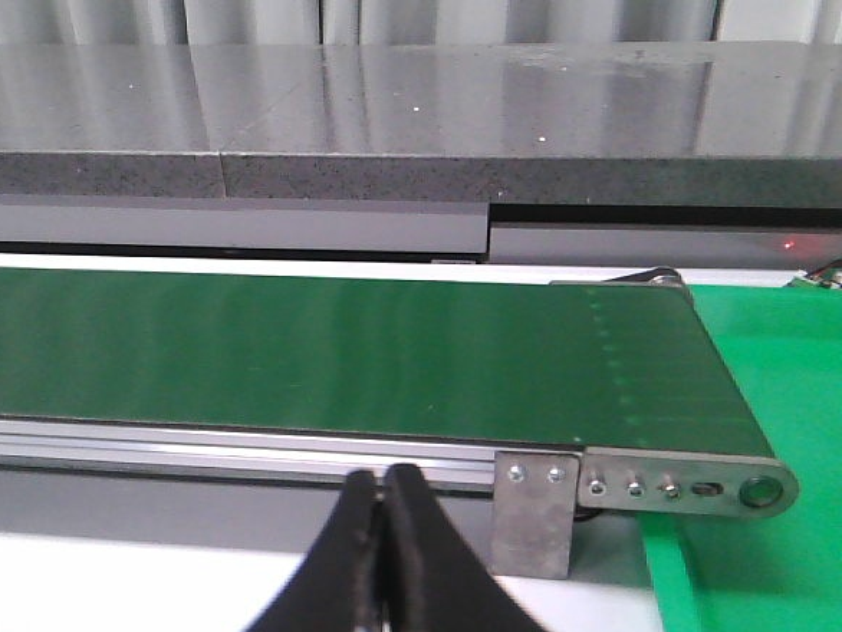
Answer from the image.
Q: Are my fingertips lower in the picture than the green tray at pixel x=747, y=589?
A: no
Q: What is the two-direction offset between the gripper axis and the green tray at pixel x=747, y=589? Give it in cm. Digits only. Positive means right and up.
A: 15.3, -13.9
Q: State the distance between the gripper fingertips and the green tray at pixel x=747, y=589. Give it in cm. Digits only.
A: 25.4
